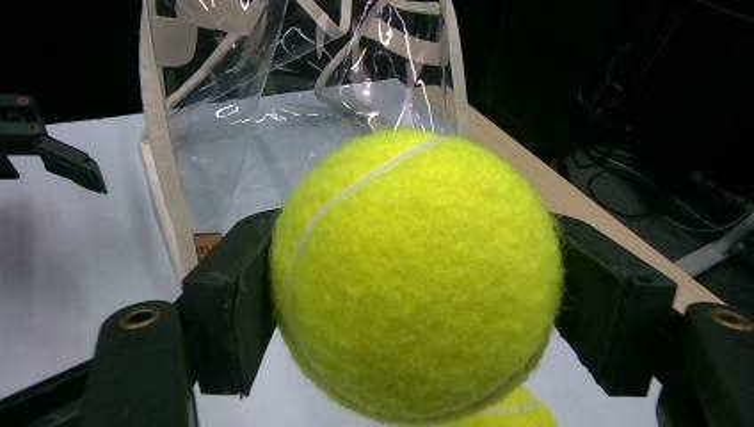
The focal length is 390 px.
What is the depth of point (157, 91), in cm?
21.3
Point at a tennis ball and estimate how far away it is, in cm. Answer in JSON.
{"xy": [413, 276], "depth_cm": 6.6}
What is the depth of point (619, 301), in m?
0.069
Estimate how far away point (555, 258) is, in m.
0.077
